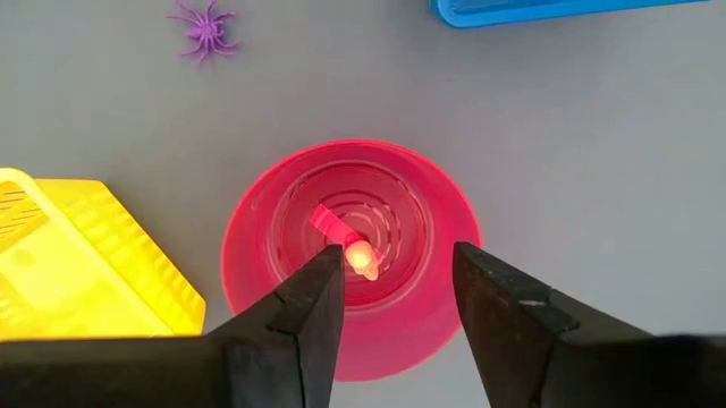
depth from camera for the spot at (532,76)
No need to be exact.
0.19m.
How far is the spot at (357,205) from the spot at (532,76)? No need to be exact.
0.11m.
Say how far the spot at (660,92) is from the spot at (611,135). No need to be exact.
0.03m.
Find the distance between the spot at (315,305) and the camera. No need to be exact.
0.07m.
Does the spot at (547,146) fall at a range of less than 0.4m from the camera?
Yes.
